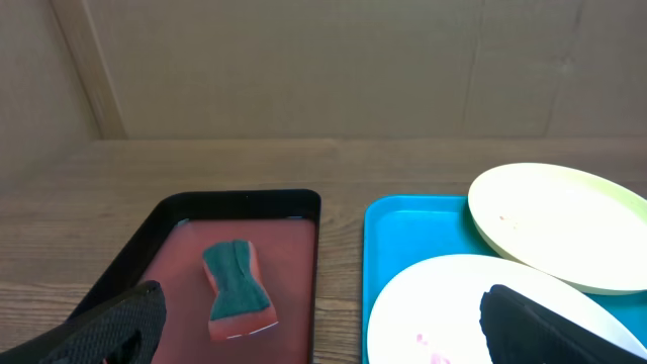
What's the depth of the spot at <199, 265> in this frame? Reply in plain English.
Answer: From the lens, the spot at <199, 265> is about 33.5 centimetres away.
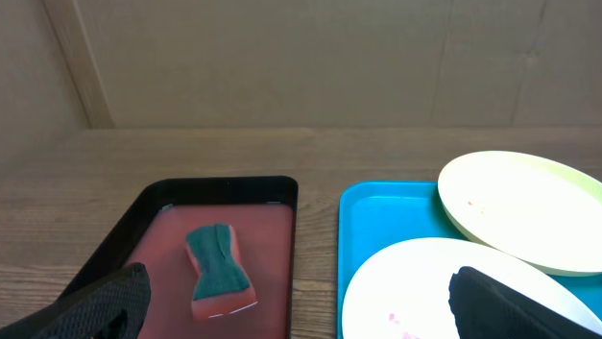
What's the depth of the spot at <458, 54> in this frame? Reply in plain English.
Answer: From the lens, the spot at <458, 54> is about 53.4 centimetres away.
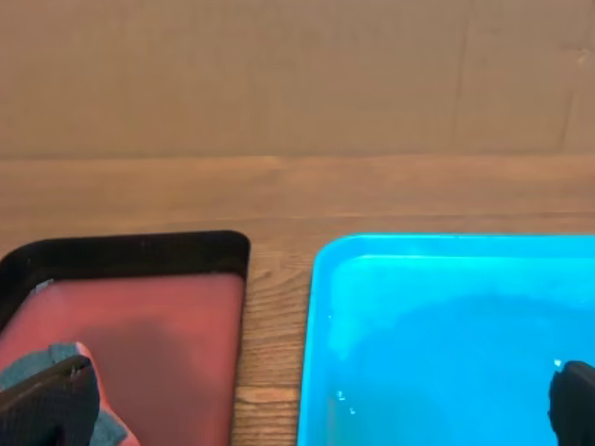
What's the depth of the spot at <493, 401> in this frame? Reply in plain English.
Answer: From the lens, the spot at <493, 401> is about 27.6 centimetres away.
